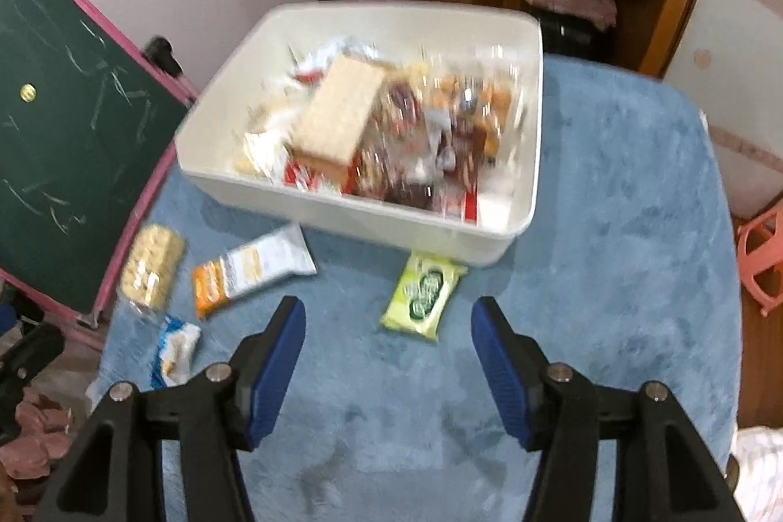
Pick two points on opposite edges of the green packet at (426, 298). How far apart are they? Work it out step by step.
Real size ≈ 4.2 cm
Edges: (396, 285), (445, 306)
Size in pixels = √((445 - 396)² + (306 - 285)²) = 53 px
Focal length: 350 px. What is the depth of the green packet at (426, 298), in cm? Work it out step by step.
Distance from the camera = focal length · real size / size in pixels = 350 · 4.2 / 53 = 27.7 cm
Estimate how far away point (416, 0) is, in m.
1.355
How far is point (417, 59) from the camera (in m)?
0.392
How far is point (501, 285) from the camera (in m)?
0.273
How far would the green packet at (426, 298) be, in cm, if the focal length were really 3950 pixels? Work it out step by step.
Distance from the camera = focal length · real size / size in pixels = 3950 · 4.2 / 53 = 313.0 cm
